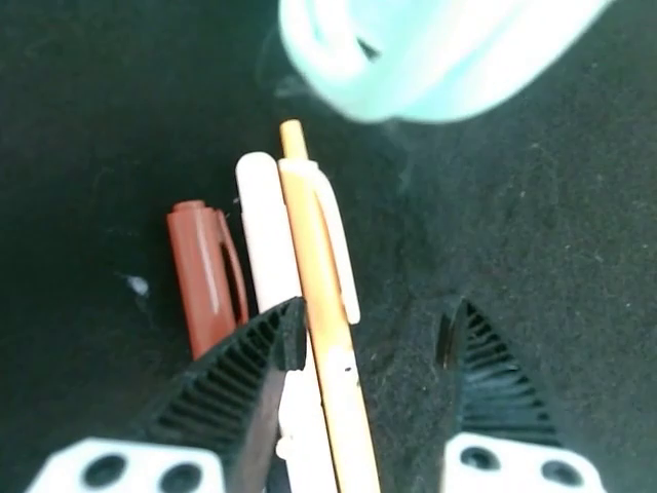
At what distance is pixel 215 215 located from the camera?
0.128 metres

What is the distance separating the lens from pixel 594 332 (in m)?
0.167

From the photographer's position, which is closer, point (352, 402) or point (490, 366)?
point (490, 366)

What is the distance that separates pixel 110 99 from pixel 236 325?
0.071 m

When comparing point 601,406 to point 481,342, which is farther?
point 601,406

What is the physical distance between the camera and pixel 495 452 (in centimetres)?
7.4

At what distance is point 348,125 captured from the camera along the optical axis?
0.477 feet

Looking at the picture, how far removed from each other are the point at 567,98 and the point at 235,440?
15.9cm

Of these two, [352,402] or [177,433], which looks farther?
[352,402]

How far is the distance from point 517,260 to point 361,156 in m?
0.065

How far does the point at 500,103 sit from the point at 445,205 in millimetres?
43

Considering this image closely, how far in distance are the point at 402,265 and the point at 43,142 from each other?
0.106 metres

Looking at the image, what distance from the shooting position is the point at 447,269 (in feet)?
0.499

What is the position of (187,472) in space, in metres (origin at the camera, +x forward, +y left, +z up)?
(0.074, 0.024, -0.036)

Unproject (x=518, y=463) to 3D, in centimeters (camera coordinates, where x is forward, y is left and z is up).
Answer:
(7.2, -2.8, -3.4)

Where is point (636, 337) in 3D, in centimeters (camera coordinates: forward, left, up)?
(17.2, -11.0, -3.4)

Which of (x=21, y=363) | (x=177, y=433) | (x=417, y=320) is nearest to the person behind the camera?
(x=177, y=433)

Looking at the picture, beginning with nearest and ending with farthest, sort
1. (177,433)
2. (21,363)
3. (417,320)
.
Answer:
(177,433) < (21,363) < (417,320)

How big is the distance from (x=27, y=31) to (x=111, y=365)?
91 millimetres

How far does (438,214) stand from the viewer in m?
0.152

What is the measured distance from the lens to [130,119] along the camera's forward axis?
128 mm

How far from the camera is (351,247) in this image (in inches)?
5.64

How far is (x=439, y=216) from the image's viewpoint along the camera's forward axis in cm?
15.2
